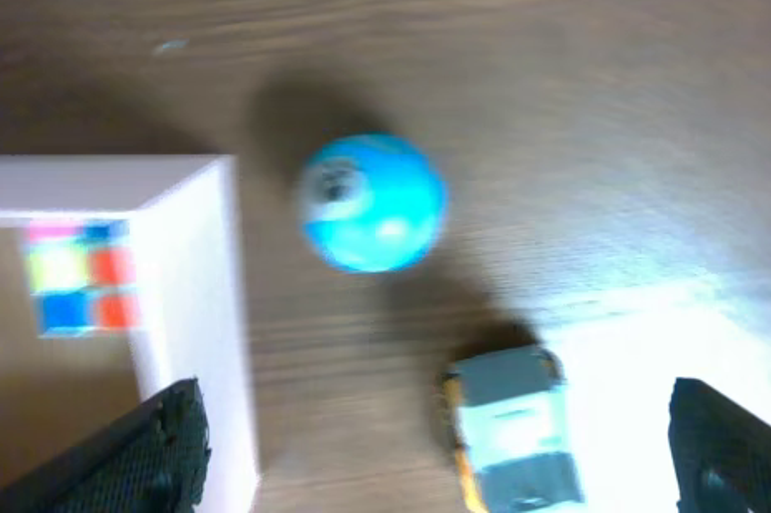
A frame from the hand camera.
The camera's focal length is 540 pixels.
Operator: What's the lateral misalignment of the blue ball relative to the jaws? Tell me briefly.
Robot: Looks like 2.1 centimeters left.
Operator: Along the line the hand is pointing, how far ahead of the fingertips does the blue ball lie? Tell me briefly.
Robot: Estimated 12.2 centimeters.
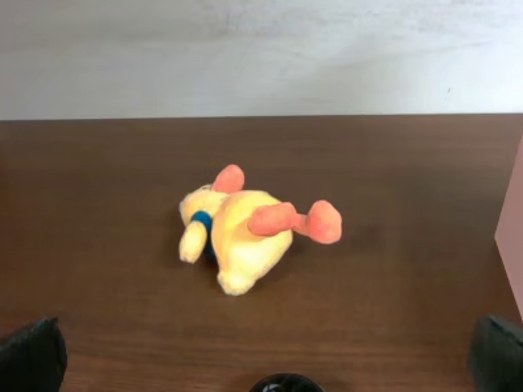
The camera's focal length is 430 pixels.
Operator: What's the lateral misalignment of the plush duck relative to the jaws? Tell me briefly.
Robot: Looks like 2.2 centimeters left.
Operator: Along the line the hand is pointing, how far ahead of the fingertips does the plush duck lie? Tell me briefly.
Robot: Estimated 20.7 centimeters.
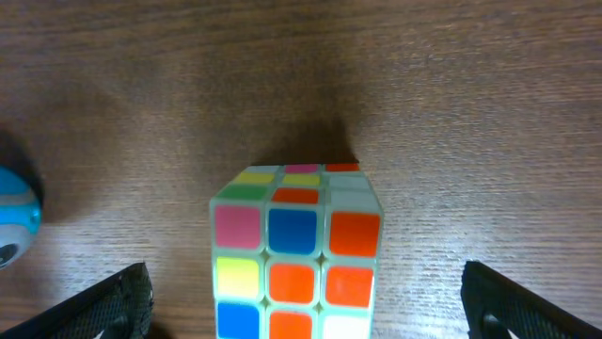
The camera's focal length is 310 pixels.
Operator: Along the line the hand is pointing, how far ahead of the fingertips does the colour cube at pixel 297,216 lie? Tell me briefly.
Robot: Estimated 0.9 centimeters.
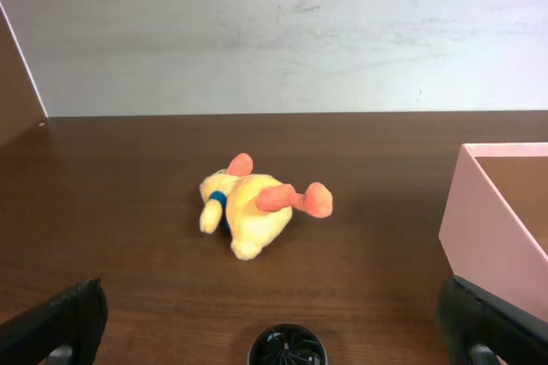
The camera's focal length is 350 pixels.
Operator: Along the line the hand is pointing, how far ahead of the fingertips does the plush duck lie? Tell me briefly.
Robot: Estimated 20.4 centimeters.
